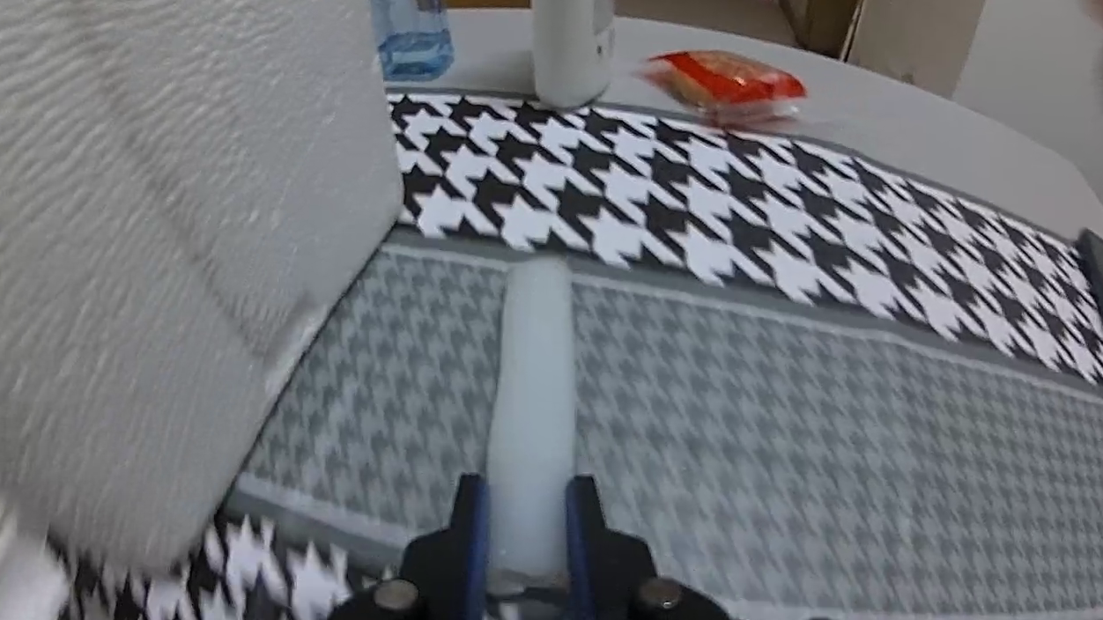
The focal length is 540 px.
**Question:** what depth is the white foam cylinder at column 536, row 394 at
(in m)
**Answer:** roughly 0.143 m

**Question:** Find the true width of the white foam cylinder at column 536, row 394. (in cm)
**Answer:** roughly 2.2 cm

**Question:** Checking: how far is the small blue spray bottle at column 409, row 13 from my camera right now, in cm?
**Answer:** roughly 26.7 cm

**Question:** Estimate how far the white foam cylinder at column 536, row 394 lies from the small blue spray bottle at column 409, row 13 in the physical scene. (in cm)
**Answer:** roughly 25.4 cm

